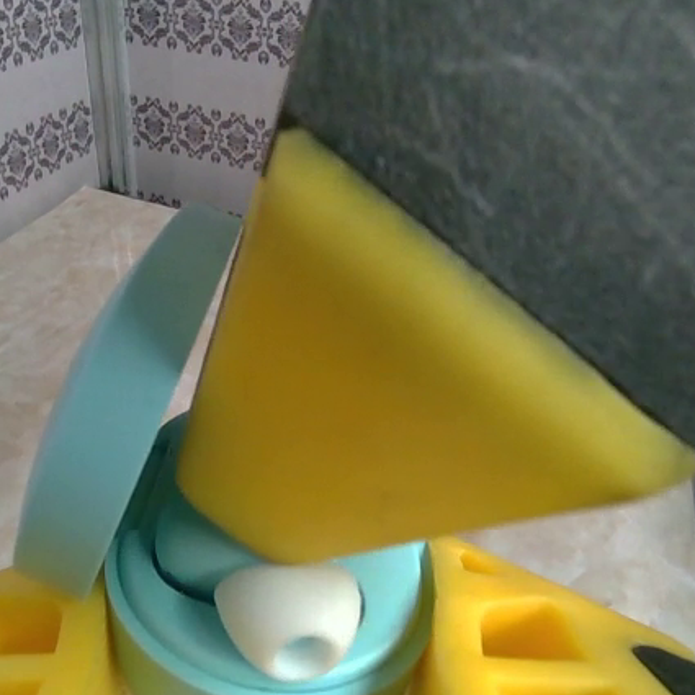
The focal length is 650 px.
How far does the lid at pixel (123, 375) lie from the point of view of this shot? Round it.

Approx. 6 centimeters.

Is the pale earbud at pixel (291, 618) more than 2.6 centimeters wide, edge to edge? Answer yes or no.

No.

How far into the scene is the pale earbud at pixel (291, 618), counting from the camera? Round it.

Approx. 6 centimeters.

